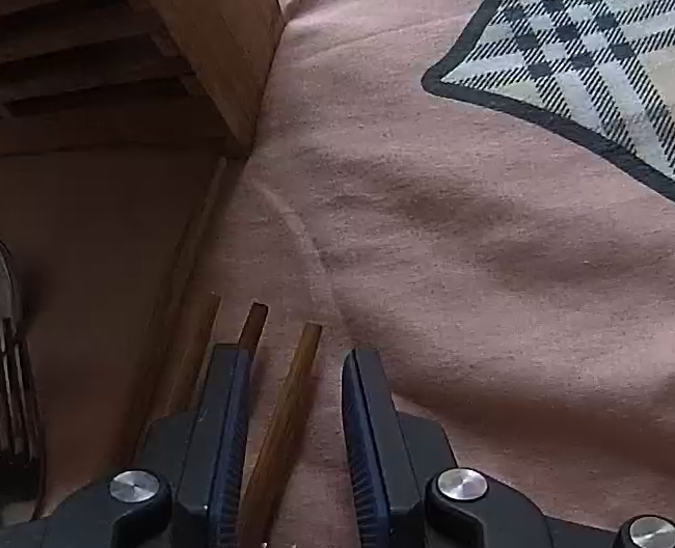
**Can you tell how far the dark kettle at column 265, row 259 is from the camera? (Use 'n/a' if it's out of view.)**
n/a

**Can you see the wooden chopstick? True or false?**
True.

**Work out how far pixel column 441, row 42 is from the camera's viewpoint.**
That's 0.174 m.

